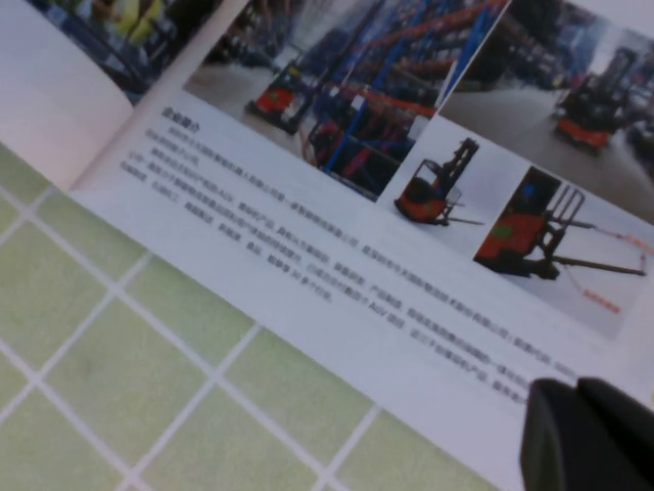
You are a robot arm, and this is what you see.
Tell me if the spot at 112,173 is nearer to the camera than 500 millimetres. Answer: Yes.
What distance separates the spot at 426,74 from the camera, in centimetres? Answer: 23.4 centimetres.
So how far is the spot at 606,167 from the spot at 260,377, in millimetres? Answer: 142 millimetres.
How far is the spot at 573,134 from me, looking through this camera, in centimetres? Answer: 22.4 centimetres.
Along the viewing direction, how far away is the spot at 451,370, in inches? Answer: 8.1 inches.
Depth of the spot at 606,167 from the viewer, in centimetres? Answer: 22.1 centimetres.
